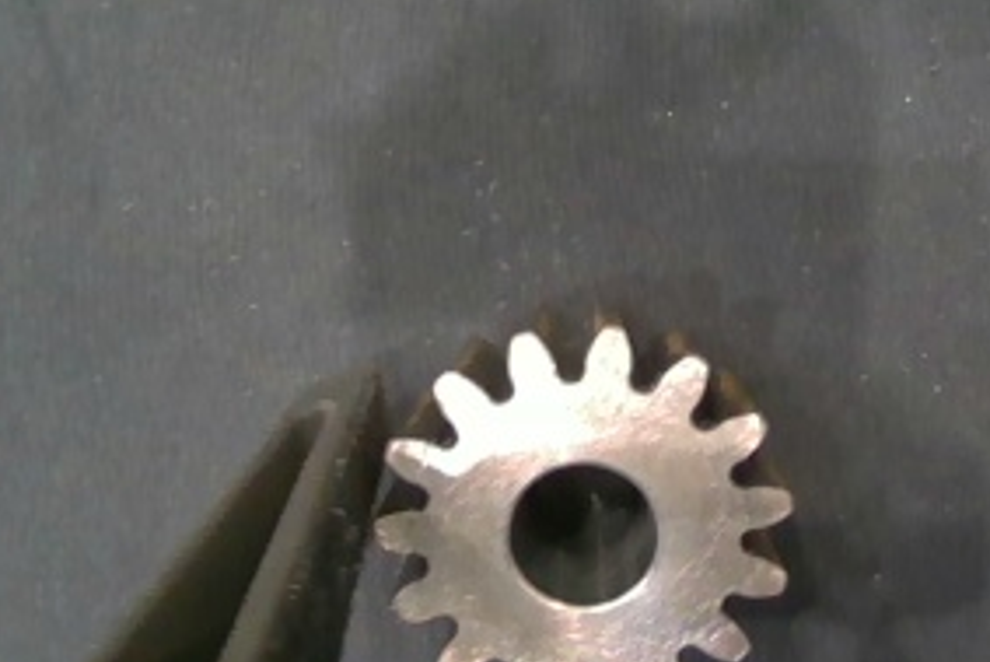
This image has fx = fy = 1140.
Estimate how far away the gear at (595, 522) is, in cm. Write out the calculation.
True size ≈ 3.5 cm
Endpoints: (428, 562), (745, 487)
Size in the image = √((745 − 428)² + (562 − 487)²) = 326 px
Depth = focal length × true size / size in the image = 1140 × 3.5 / 326 = 12.2 cm
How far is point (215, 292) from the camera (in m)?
0.133
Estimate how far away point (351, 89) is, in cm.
12.8
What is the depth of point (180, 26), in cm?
12.6
